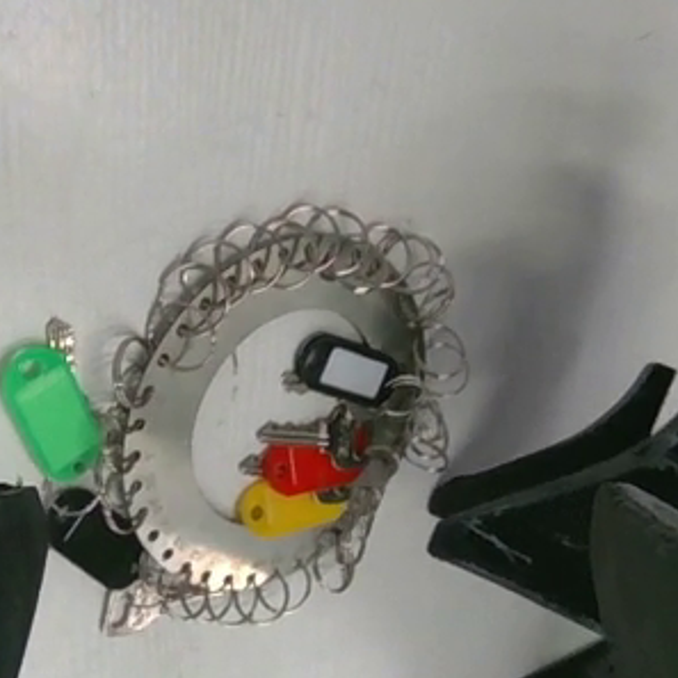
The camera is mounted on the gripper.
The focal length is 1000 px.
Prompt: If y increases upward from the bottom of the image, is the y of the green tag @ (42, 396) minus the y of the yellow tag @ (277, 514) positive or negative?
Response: Positive

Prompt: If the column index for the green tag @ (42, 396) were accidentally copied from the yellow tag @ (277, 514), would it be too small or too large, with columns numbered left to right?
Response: Too large

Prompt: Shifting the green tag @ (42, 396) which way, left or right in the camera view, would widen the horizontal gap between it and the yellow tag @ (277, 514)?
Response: Left

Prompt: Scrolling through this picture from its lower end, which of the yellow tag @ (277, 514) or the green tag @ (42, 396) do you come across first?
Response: The yellow tag

